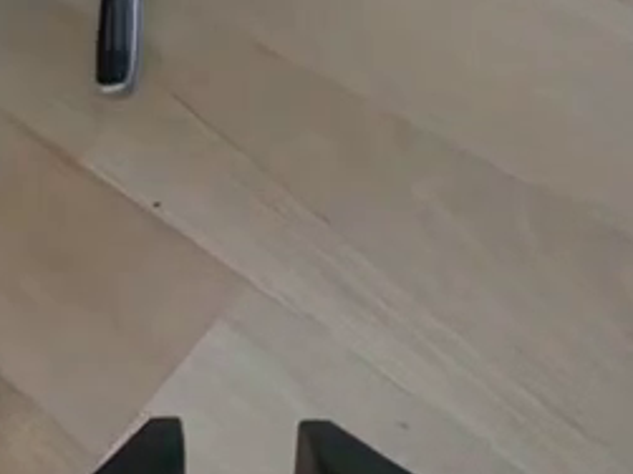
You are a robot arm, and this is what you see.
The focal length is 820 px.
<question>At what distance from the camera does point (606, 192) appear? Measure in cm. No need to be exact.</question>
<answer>17 cm</answer>
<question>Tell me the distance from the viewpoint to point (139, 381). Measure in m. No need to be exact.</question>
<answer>0.16 m</answer>
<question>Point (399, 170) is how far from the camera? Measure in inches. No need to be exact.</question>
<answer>7 in</answer>
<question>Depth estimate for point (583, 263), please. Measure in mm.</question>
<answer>165 mm</answer>
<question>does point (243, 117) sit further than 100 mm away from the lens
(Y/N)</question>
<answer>Y</answer>
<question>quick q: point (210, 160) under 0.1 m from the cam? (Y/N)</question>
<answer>N</answer>
